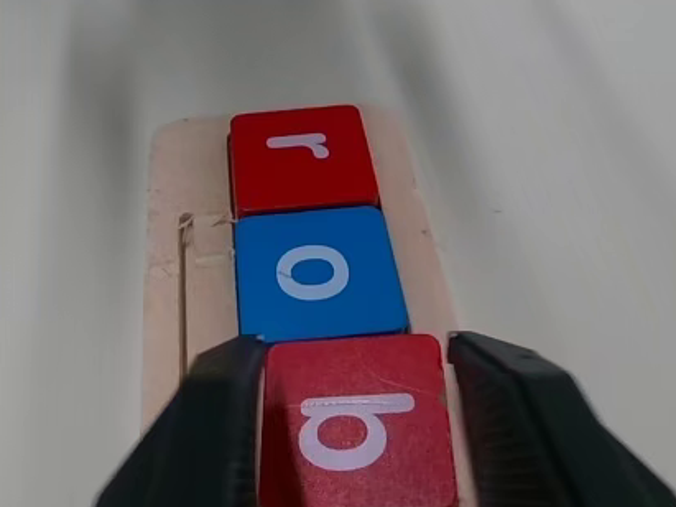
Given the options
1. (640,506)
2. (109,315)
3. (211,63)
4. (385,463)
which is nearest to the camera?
(640,506)

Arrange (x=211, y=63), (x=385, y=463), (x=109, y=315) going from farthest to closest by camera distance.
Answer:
(x=211, y=63) → (x=109, y=315) → (x=385, y=463)

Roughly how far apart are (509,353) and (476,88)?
9.4cm

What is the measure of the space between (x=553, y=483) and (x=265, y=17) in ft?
0.523

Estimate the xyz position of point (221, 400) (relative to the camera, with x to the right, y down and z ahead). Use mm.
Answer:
(-14, 18, 79)

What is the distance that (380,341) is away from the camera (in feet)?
0.333

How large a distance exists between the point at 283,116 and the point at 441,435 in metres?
0.075

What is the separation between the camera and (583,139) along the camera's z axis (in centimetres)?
16.0

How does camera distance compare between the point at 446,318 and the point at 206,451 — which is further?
the point at 446,318

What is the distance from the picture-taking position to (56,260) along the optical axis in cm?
13.4

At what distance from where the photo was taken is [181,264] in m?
0.119

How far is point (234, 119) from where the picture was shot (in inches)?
5.37

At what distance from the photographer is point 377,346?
0.330 ft

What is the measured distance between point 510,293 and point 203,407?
7.6 cm

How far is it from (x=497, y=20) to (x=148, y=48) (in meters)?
0.098

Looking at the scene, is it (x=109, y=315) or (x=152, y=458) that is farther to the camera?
(x=109, y=315)

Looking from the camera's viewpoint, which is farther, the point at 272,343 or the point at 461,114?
the point at 461,114

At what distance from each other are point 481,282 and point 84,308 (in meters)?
0.080

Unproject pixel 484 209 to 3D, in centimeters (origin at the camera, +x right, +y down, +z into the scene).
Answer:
(3.2, -0.9, 14.5)

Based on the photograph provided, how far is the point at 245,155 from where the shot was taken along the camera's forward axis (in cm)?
12.9

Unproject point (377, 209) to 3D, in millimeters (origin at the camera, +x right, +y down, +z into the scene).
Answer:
(7, -8, 121)

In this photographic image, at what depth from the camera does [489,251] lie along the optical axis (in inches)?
5.46

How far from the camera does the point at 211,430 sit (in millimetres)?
72
